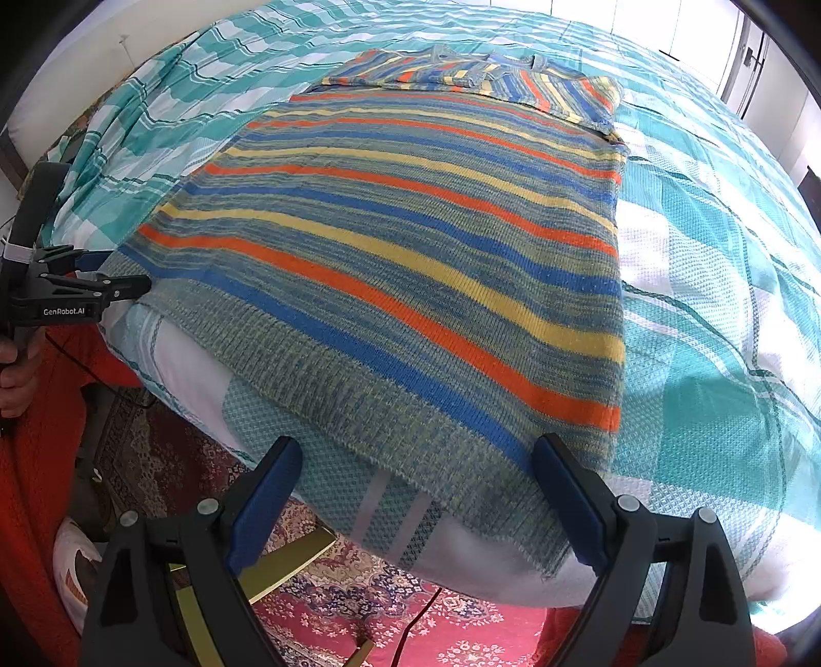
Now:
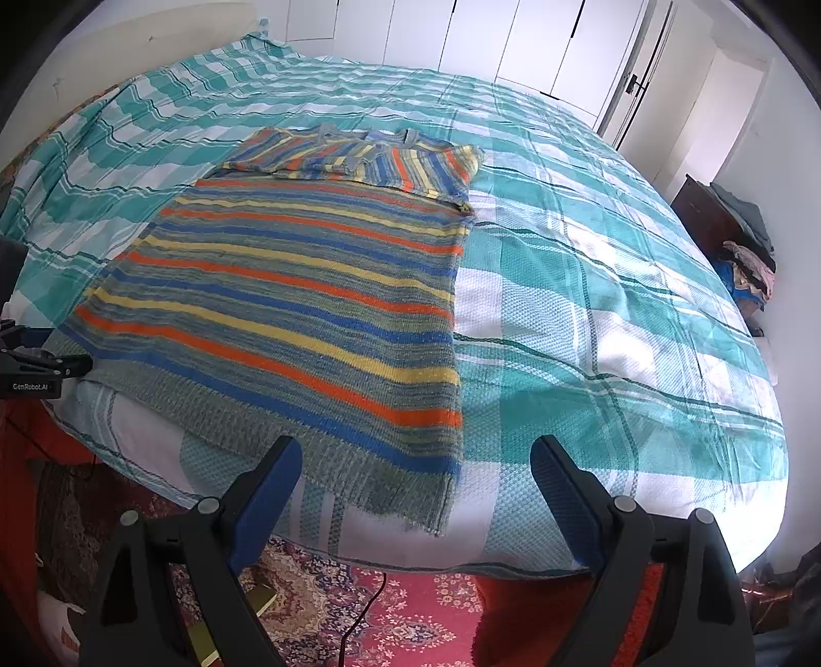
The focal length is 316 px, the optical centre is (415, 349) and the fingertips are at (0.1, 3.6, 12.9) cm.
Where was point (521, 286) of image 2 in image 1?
[686, 237]
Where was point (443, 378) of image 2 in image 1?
[604, 353]
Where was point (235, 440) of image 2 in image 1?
[299, 398]
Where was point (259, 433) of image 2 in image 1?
[338, 394]
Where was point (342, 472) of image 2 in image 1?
[454, 472]
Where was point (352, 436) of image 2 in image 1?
[475, 420]
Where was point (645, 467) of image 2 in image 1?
[787, 508]
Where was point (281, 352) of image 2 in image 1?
[384, 276]
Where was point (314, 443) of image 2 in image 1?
[419, 423]
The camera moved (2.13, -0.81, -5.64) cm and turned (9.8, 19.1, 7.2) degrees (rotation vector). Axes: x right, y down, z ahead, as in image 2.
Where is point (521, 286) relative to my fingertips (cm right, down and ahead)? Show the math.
In image 1: (686, 237)
Lens distortion: too large to triangulate
Estimated depth ~ 25.0 cm
Right of the camera ~ 8.9 cm
Down from the camera ~ -5.3 cm
Offset = (right, down, depth) - fingertips = (8.9, -5.3, 25.0) - (0.1, 3.6, 12.9) = (8.8, -8.9, 12.1) cm
Would closing now pinch that exact spot? no
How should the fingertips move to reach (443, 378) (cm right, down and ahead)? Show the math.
In image 1: (604, 353)
Lens distortion: too large to triangulate
Estimated depth ~ 18.0 cm
Right of the camera = (x - centre x) * depth / focal length = (443 - 415) * 18.0 / 316 = 1.6 cm
Down from the camera = (y - centre y) * depth / focal length = (378 - 349) * 18.0 / 316 = 1.7 cm
Offset = (right, down, depth) - fingertips = (1.6, 1.7, 18.0) - (0.1, 3.6, 12.9) = (1.5, -1.9, 5.1) cm
Would closing now pinch that exact spot? no
